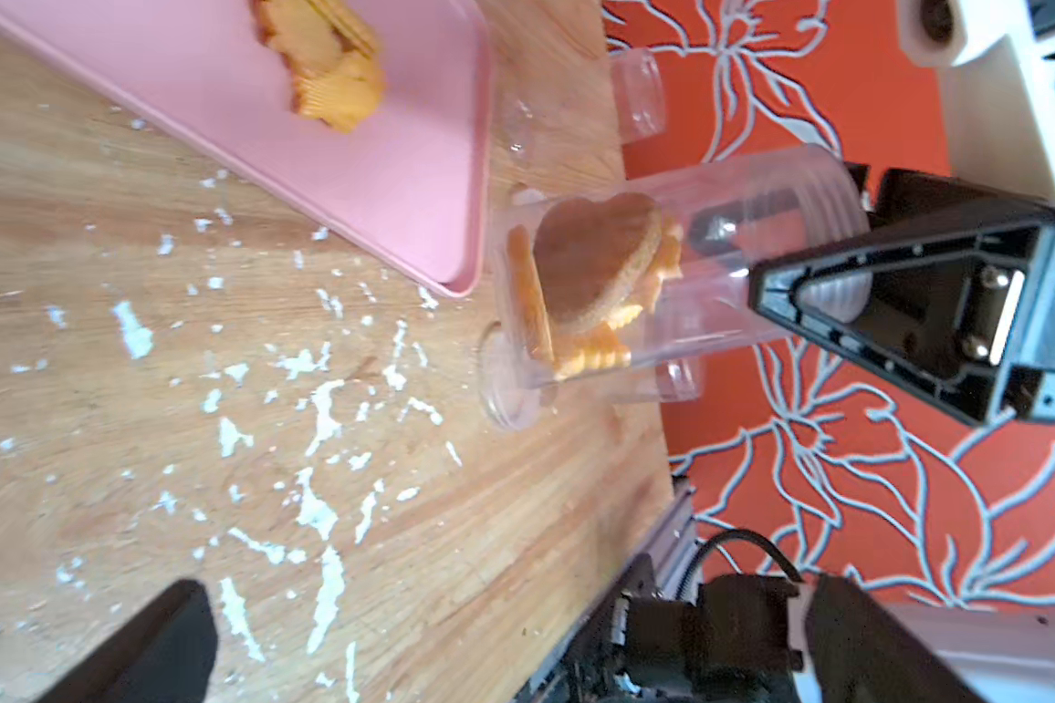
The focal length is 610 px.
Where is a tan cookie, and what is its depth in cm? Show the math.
Location: (594, 239)
Opposite edges: (539, 277), (655, 254)
Apparent size = sqrt((655 - 539)**2 + (277 - 254)**2) = 118 px
Real size ~ 4.3 cm
Depth = focal length * real size / apparent size = 610 * 4.3 / 118 = 22.2 cm
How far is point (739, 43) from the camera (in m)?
0.80
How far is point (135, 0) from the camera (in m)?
0.23
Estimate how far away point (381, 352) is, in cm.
33.1
